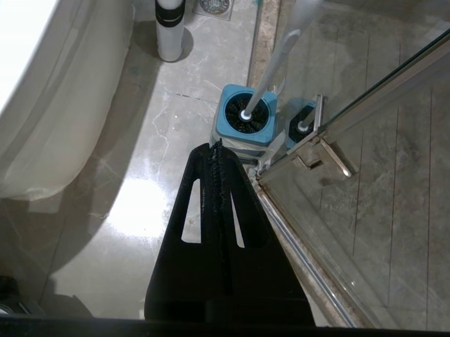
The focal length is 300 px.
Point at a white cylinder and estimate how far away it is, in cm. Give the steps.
Location: (172, 52)
Endpoints: (157, 30), (183, 30)
Size in pixels = 183 - 157 = 26 px
Real size ≈ 5.6 cm
Distance = focal length * real size / size in pixels = 300 * 5.6 / 26 = 64.6 cm
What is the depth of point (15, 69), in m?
0.28
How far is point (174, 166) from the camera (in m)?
0.69
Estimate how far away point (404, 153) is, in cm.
27.5
